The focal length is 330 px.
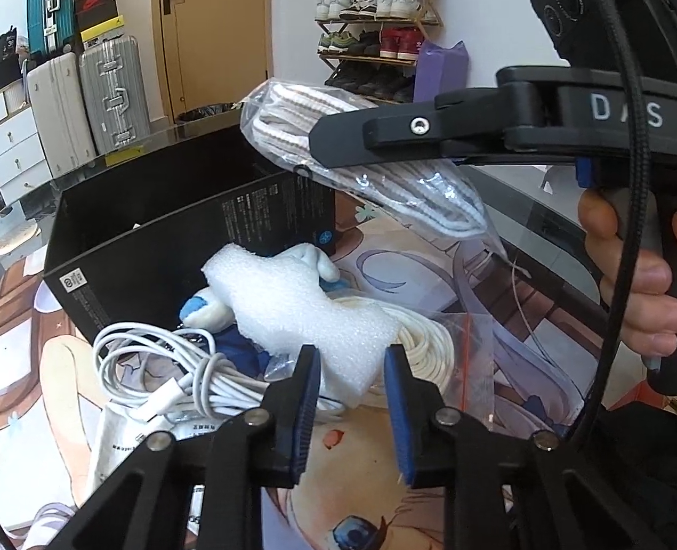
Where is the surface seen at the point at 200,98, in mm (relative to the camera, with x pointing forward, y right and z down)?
(1990, -1025, -1275)

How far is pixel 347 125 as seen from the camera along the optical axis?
0.322ft

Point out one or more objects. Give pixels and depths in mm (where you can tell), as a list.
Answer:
- coiled white cable (169, 369)
- open black box (142, 234): 134 mm
- blue-and-white plush toy (207, 309): 154 mm
- printed desk mat (371, 454): 131 mm
- bagged cream rope (430, 347)

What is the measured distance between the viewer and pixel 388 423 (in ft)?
0.468

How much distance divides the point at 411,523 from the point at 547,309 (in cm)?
16.3

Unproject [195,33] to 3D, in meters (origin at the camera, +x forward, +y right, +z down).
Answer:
(1.644, -1.008, -1.648)

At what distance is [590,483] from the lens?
0.044m

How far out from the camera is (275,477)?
6.5 centimetres

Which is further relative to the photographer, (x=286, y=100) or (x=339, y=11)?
(x=339, y=11)

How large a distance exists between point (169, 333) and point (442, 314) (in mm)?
152

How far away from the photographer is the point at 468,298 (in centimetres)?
20.2

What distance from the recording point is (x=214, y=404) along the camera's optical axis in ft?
0.398

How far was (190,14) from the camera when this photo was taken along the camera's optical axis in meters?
1.513

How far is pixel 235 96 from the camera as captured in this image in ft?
7.104

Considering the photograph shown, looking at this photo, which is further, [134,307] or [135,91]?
[135,91]

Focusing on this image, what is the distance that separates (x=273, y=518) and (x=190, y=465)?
7.2 centimetres

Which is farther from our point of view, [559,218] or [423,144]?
[559,218]

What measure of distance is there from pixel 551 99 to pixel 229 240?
0.158 metres
